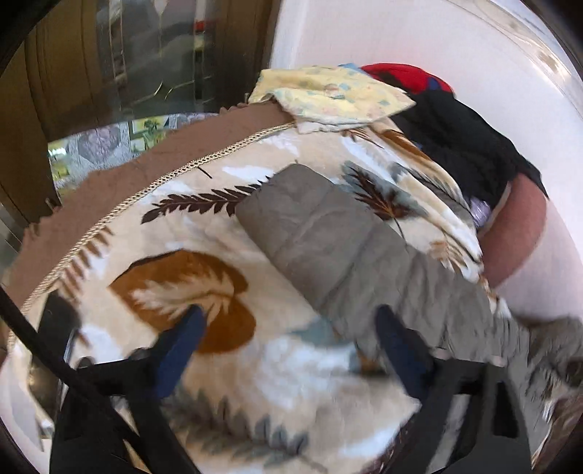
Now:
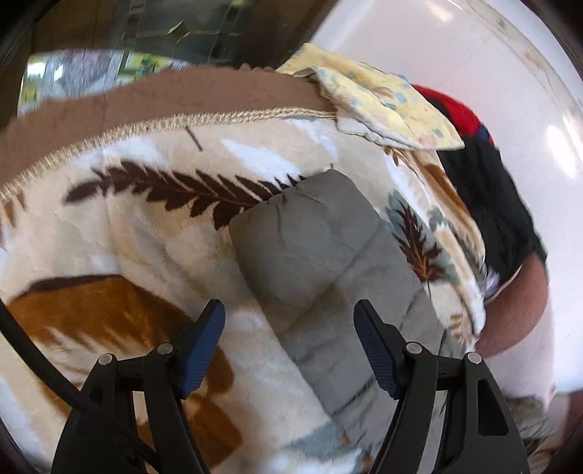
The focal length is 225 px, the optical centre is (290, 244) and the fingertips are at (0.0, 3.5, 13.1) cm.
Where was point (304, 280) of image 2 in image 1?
[280, 228]
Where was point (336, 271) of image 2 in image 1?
[300, 220]
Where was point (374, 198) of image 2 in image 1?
[329, 172]
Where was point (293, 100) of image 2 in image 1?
[261, 124]
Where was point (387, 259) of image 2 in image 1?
[339, 207]
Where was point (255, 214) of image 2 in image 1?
[244, 202]
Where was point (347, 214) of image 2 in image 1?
[303, 188]
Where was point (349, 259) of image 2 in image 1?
[307, 211]
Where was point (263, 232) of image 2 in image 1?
[251, 210]
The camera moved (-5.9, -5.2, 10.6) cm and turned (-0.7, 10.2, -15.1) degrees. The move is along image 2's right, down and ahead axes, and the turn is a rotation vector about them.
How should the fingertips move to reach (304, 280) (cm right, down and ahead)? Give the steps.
In image 1: (280, 228)
Lens distortion: small
Without the rotation = (280, 228) rotated by (0.7, -10.2, 15.1) degrees = (245, 217)
Disparity in y = 217 − 280 = -63 px
Pixels from centre = 217 − 244 = -27 px
Depth = (focal length × move down − pixels from centre × move ahead) / disparity = (225 × (-5.2) − (-27) × 10.6) / (-63) = (-1170 − (-286.2)) / (-63) = -883.8 / (-63) = 14.0 cm
Right of the camera = (x − centre x) × depth / focal length = (304 − 290) × 14.0 / 225 = 0.9 cm
Down from the camera = (y − centre y) × depth / focal length = (280 − 244) × 14.0 / 225 = 2.2 cm
From the fingertips = (right, down, depth) − fingertips = (0.9, 2.2, 14.0) − (0.0, 3.5, 13.1) = (0.9, -1.3, 0.9) cm
Between the fingers? maybe
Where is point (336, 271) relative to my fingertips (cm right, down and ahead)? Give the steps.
In image 1: (300, 220)
Lens distortion: small
Without the rotation = (300, 220) rotated by (0.7, -10.2, 15.1) degrees = (267, 215)
Disparity in x = 267 − 336 = -69 px
Pixels from centre = 267 − 290 = -23 px
Depth = (focal length × move right − pixels from centre × move ahead) / disparity = (225 × (-5.9) − (-23) × 10.6) / (-69) = (-1327.5 − (-243.8)) / (-69) = -1083.7 / (-69) = 15.7 cm
Right of the camera = (x − centre x) × depth / focal length = (336 − 290) × 15.7 / 225 = 3.2 cm
Down from the camera = (y − centre y) × depth / focal length = (271 − 244) × 15.7 / 225 = 1.9 cm
From the fingertips = (right, down, depth) − fingertips = (3.2, 1.9, 15.7) − (0.0, 3.5, 13.1) = (3.2, -1.6, 2.6) cm
Between the fingers? no
